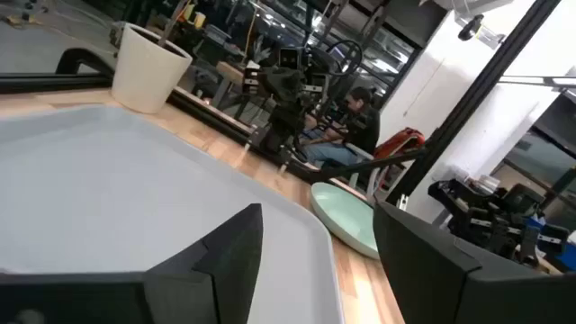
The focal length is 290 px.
<question>Pixel <239, 28> from pixel <81, 184>, distance? Measure in centimetres. Return JSON.</question>
<answer>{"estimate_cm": 430.3}</answer>
<question>Quick one: pixel <242, 139> nearer the lens than pixel <80, 60>? Return JSON.</question>
<answer>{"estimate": false}</answer>
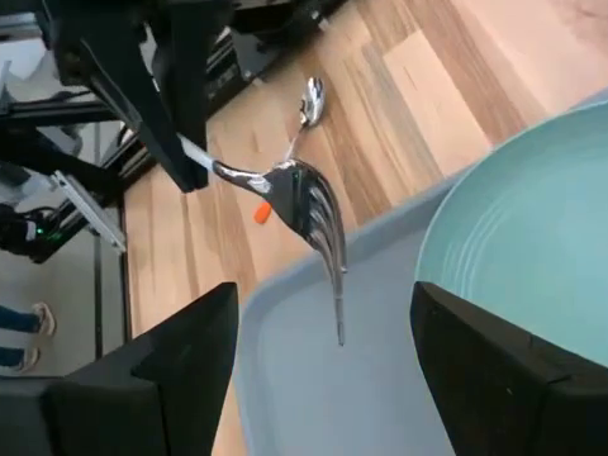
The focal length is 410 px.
<question>Pixel <380, 430> from pixel <223, 424>, distance? Measure in centimetres. Return JSON.</question>
<answer>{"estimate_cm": 18.1}</answer>
<question>Quick one: pixel <251, 356> nearer the lens than pixel <528, 314>? Return JSON.</question>
<answer>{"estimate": false}</answer>
